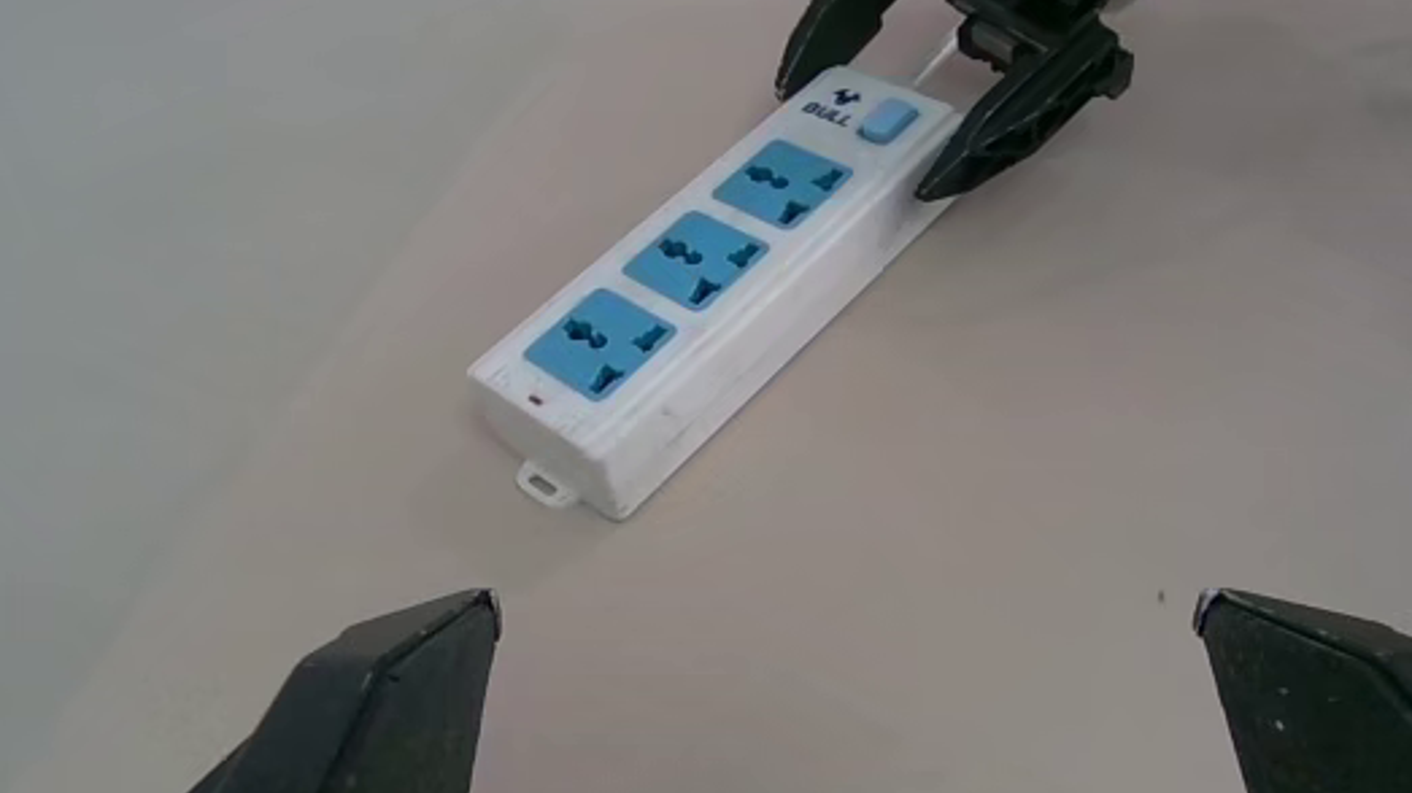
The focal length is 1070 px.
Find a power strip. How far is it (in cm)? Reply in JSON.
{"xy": [622, 376], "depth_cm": 30.1}
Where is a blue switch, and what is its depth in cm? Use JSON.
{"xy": [892, 114], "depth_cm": 34.4}
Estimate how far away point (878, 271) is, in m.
0.345
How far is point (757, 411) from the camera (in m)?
0.323
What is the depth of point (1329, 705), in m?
0.080
